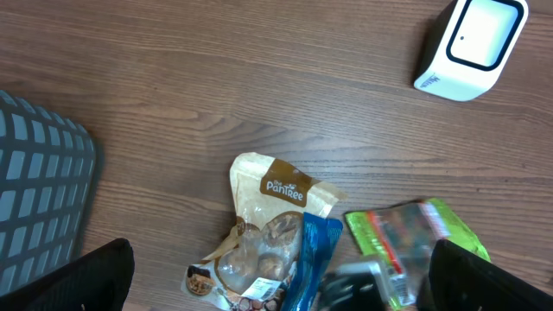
How far past the fingertips, in the pointing direction, is the blue packet? I need it in cm.
22.6

How far past the fingertips, in the pointing direction, is the white barcode scanner at [473, 35]? I need it in cm.
31.6

What horizontal-and-vertical displacement aligns the gripper with the white barcode scanner at [473, 35]? I need it in cm. Count right and up as positive.
(24.9, 5.5)

Which way is the blue packet from the gripper, left or right?
right

